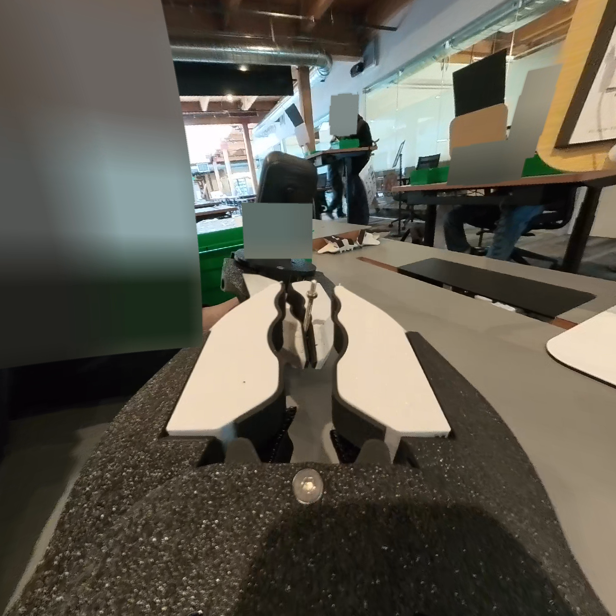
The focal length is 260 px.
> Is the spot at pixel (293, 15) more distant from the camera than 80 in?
yes
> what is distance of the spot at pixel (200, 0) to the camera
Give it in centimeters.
Roughly 337.7 cm.
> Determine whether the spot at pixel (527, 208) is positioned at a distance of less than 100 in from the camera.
yes
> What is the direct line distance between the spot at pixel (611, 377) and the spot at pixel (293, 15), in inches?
Roughly 212.6 in.
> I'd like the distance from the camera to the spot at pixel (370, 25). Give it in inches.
Looks like 148.8 in.
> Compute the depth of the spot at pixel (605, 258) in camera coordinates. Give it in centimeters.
The depth is 216.2 cm.
